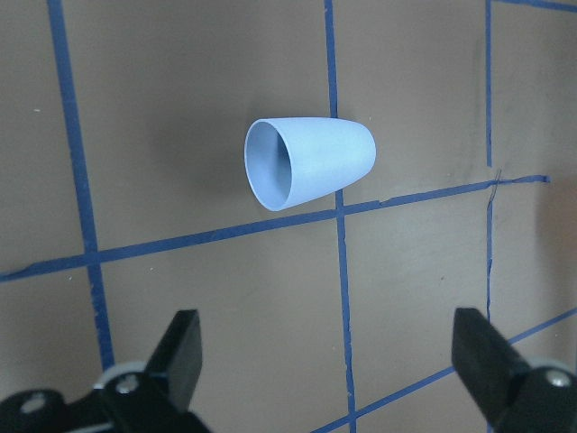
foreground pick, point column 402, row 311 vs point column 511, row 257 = Point column 402, row 311.
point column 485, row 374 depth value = 119 millimetres.
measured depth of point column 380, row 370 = 501 millimetres.
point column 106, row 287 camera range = 343 millimetres.
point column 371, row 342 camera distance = 489 millimetres.
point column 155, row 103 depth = 347 millimetres.
